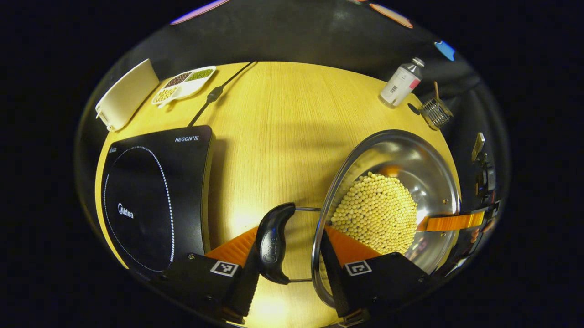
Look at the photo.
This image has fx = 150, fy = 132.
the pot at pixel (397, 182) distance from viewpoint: 19.1cm
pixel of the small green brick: not found
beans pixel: (374, 214)
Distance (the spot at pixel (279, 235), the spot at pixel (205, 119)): 22.4cm
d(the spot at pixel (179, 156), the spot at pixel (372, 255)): 20.4cm
